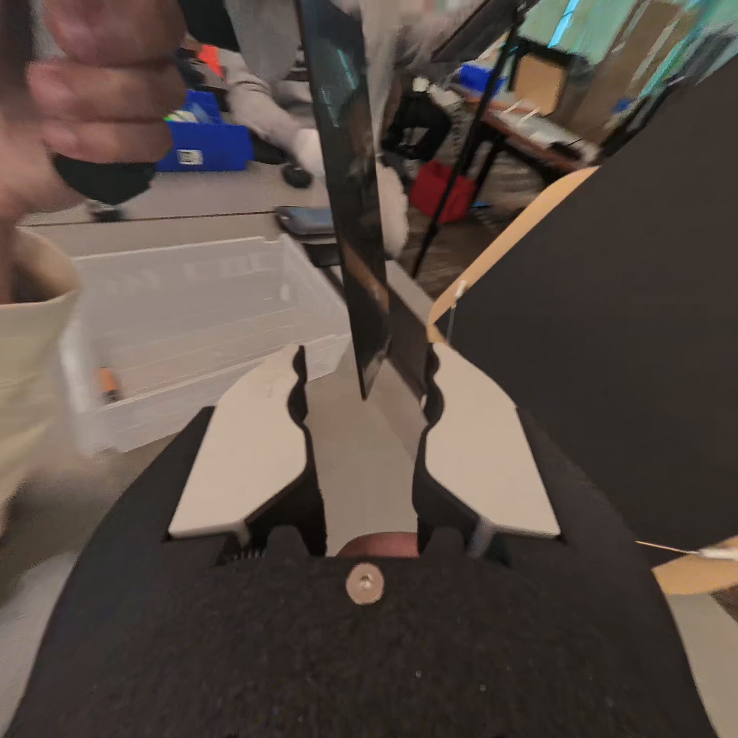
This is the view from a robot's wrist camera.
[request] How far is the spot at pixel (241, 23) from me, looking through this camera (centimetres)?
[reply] 13.2
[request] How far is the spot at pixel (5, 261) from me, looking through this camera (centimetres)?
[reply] 16.1
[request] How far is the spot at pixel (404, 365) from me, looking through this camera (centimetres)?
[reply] 50.8
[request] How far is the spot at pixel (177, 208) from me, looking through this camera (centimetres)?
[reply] 62.8
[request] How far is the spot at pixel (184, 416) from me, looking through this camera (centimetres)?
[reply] 33.9
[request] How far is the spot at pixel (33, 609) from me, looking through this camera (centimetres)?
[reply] 24.6
